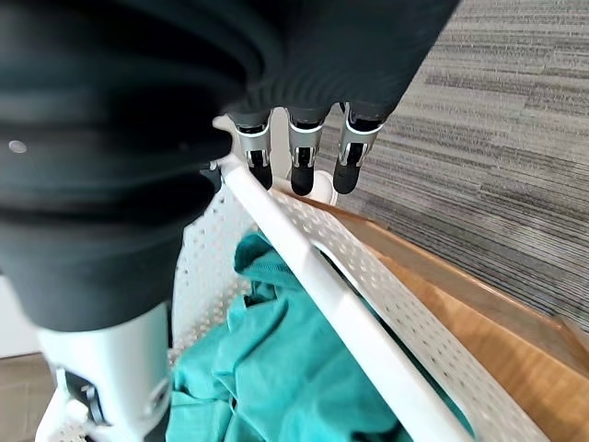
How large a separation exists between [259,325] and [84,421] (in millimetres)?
138

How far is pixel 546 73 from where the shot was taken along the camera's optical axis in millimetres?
470

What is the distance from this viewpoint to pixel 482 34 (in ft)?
1.73

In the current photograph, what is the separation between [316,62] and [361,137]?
1.97 inches

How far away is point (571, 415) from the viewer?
14.4 cm

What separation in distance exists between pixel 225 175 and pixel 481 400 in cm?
11.5

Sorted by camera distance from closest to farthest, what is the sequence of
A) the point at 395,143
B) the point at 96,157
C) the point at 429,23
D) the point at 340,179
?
the point at 96,157 < the point at 429,23 < the point at 340,179 < the point at 395,143

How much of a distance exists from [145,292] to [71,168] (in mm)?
31

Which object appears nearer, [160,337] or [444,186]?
[160,337]

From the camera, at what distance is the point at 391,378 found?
6.4 centimetres

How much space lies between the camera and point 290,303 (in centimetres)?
21.7

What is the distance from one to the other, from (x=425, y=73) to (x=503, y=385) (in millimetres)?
617

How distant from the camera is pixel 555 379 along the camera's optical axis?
0.15 metres

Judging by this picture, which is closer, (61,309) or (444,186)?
(61,309)

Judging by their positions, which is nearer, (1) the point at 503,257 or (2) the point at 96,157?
(2) the point at 96,157

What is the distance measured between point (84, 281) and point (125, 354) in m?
0.02

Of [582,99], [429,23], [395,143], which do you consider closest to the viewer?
[429,23]

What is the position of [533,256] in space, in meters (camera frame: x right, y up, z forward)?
(0.417, -0.035, 0.477)

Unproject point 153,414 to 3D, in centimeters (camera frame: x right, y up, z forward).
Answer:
(-4.2, -5.9, 9.5)

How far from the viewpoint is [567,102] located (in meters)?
0.45

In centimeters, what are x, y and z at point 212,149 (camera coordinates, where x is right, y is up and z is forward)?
(-1.7, 2.1, 7.0)

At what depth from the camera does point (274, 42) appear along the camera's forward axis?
0.07 m

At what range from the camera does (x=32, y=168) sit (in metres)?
0.05
